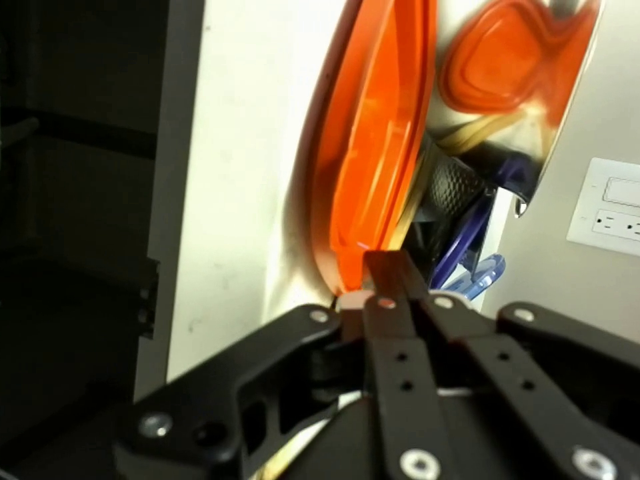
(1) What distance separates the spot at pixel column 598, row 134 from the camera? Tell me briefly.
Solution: Somewhere near 26 inches.
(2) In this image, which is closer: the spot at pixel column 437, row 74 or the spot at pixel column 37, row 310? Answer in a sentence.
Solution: The spot at pixel column 437, row 74 is the nearer one.
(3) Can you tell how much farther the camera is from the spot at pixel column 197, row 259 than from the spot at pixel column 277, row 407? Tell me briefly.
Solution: By about 3 inches.
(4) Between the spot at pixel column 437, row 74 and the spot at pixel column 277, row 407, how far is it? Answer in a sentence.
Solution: The distance is about 11 inches.
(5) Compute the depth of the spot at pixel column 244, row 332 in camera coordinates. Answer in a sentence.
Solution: It's roughly 7 inches from the lens.
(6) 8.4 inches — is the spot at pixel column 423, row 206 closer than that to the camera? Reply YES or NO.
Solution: NO
